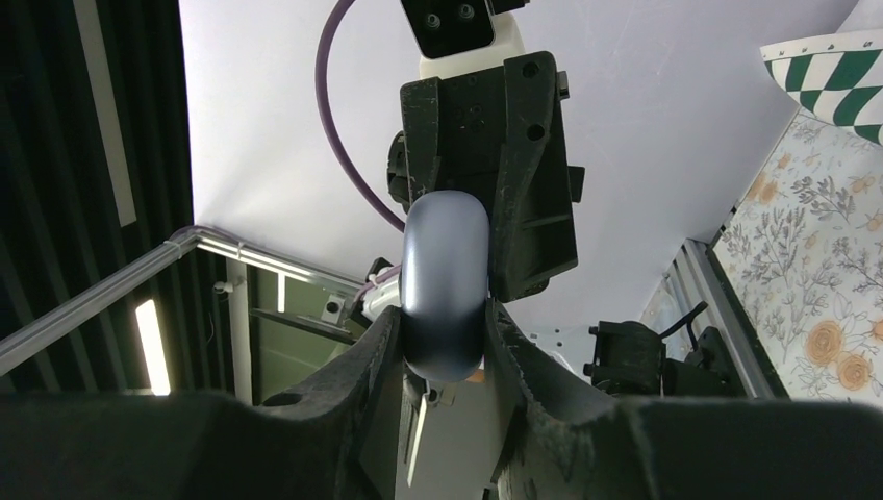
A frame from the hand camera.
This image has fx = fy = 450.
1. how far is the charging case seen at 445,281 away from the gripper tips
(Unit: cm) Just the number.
1.9
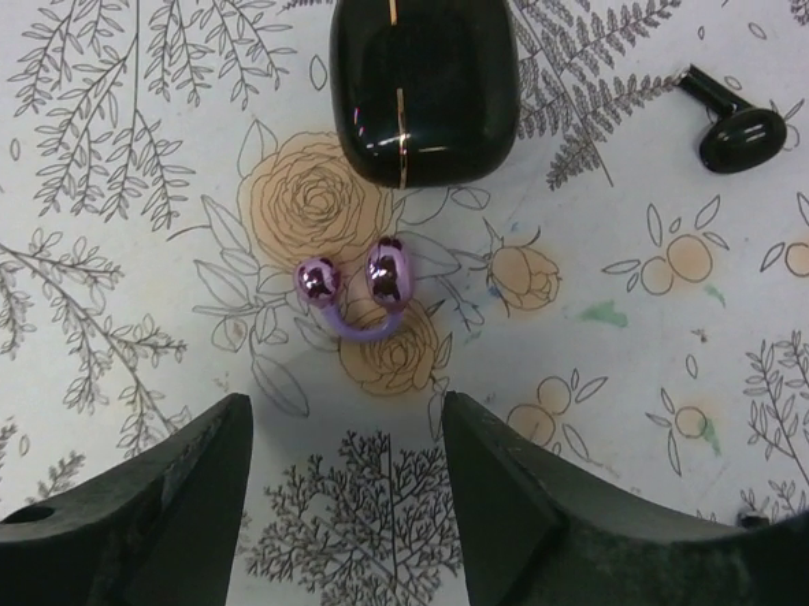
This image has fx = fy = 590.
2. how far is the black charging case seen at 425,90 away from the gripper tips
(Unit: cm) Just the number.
7.8
